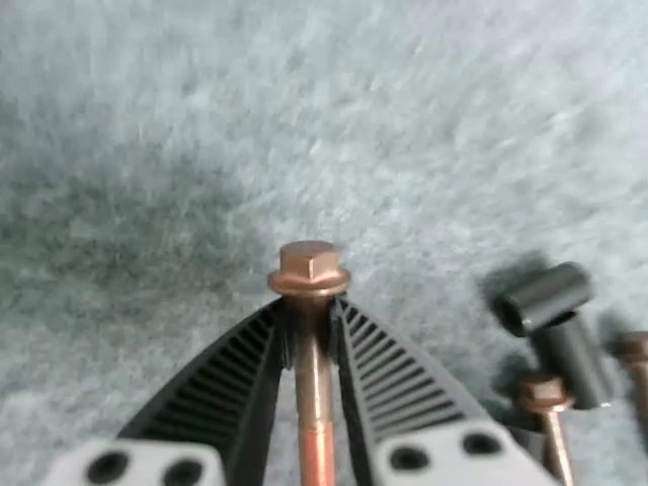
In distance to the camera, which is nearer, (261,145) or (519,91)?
(261,145)

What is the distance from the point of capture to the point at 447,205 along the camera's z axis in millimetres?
179

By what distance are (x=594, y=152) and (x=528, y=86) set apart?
0.040 meters

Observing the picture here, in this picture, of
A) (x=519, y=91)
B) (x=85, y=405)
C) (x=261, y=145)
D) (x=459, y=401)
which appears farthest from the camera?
(x=519, y=91)

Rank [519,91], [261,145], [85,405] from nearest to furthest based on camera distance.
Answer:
[85,405]
[261,145]
[519,91]

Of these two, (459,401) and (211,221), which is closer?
(459,401)

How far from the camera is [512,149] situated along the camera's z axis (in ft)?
0.615

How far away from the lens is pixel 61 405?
0.142 metres

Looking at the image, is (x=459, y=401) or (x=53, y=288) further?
(x=53, y=288)

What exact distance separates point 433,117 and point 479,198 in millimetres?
37

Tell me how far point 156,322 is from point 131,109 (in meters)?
0.074

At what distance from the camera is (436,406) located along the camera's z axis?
3.27 inches

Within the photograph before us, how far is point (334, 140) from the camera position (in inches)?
6.80

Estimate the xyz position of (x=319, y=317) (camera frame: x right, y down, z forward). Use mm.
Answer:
(-1, 19, 116)

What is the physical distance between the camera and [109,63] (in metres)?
0.159

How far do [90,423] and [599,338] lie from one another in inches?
7.47

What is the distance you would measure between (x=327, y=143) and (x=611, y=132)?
126 millimetres

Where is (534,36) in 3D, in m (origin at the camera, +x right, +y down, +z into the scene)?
(0.090, -0.088, 0.196)

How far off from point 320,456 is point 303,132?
0.110m

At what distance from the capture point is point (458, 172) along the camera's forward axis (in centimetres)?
18.1

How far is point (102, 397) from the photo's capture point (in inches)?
5.69

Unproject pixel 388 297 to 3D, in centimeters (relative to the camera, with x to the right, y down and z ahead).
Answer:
(2.4, 2.0, 16.9)

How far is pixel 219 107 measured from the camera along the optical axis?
0.542 feet
